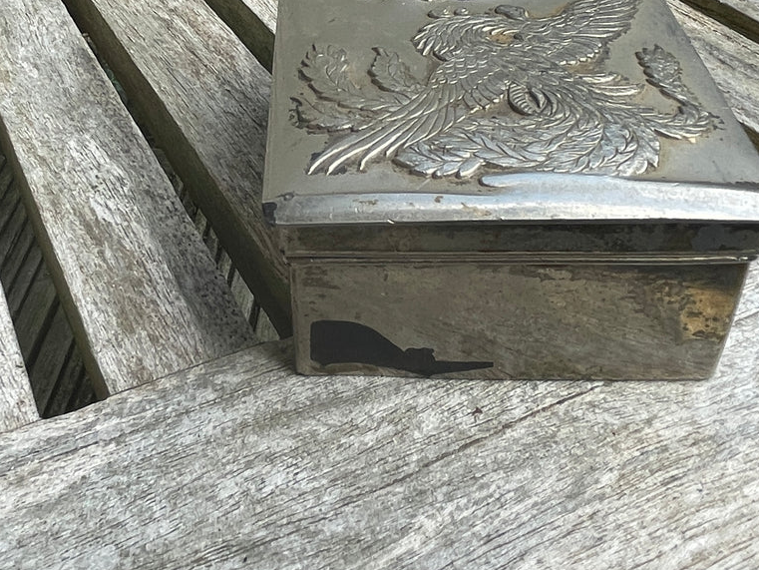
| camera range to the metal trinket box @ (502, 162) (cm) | 24 |
